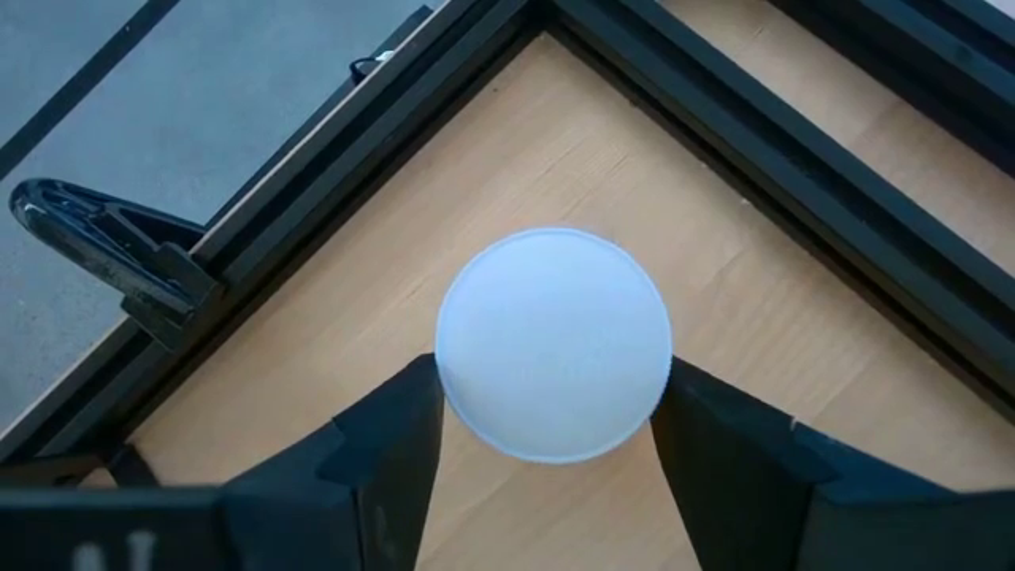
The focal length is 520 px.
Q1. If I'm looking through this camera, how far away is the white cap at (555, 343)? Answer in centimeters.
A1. Estimated at 9.4 cm.

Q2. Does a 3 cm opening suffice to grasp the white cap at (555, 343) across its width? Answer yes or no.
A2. No

